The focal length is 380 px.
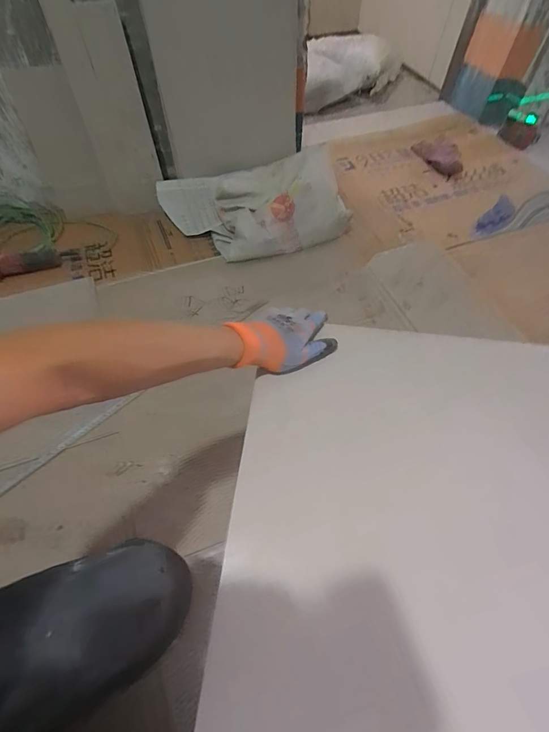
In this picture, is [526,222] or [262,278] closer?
[262,278]

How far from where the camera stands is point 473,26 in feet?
4.580

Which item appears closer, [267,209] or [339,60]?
[267,209]

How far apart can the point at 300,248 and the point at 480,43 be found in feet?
3.574

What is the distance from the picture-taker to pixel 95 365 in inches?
12.87

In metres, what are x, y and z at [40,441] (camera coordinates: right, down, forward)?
(-0.506, 0.163, 0.826)

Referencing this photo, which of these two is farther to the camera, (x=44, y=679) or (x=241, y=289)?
(x=241, y=289)

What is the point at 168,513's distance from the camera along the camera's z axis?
30.18 inches

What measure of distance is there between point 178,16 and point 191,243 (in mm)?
568

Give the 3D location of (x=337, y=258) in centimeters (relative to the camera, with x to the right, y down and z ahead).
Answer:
(18.2, -31.3, 110.8)

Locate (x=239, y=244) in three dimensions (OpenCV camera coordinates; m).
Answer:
(-0.104, -0.357, 1.118)

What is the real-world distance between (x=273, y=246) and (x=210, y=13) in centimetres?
50.5

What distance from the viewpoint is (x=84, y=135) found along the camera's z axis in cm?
108.8

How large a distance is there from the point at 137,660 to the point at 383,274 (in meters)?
1.020

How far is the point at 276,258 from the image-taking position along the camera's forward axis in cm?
111.5

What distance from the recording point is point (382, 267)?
3.649 feet

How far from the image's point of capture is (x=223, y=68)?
3.215 ft

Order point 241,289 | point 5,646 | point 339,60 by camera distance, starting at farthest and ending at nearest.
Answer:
point 339,60
point 241,289
point 5,646

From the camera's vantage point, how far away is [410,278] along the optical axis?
110.3 centimetres

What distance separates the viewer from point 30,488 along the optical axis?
0.772 meters

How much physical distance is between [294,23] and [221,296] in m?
0.751

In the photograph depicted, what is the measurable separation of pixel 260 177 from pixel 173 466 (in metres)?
0.812

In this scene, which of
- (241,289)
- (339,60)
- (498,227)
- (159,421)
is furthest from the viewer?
(339,60)
